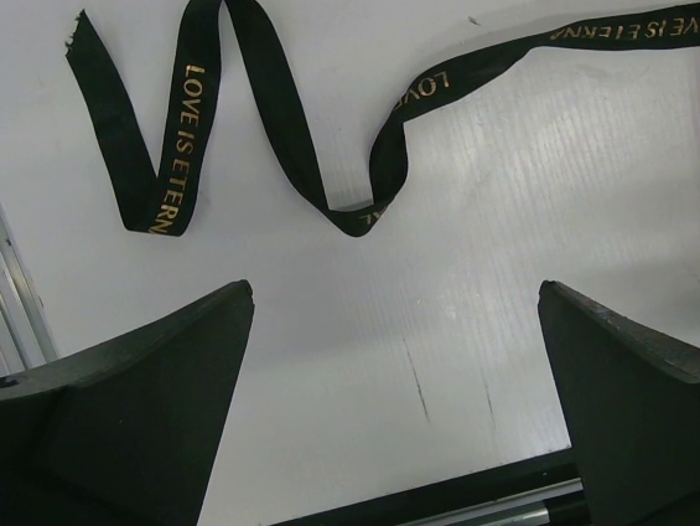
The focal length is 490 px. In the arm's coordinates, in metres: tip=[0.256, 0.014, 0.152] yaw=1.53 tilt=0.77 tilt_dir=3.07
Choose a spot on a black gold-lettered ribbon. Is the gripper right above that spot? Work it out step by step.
Black gold-lettered ribbon: pixel (155, 202)
Going straight down, the gripper lands at: (388, 237)
Gap right in the picture ~ -0.124 m
Gap up in the picture ~ 0.022 m
Picture right, in the arm's axes = (cos(yaw), sin(yaw)) = (cos(1.53), sin(1.53)) = (0.041, 0.999)
Picture up, in the arm's axes = (-sin(yaw), cos(yaw)) = (-0.999, 0.041)
Move = gap right * picture right + gap up * picture up = -0.124 * (0.041, 0.999) + 0.022 * (-0.999, 0.041) = (-0.027, -0.123) m
Target = tip + move = (0.256, 0.014) + (-0.027, -0.123) = (0.229, -0.109) m
Length of the move = sqrt((-0.027)**2 + (-0.123)**2) = 0.126 m
Lined up (within 0.02 m)? 0.126 >= 0.02, so no
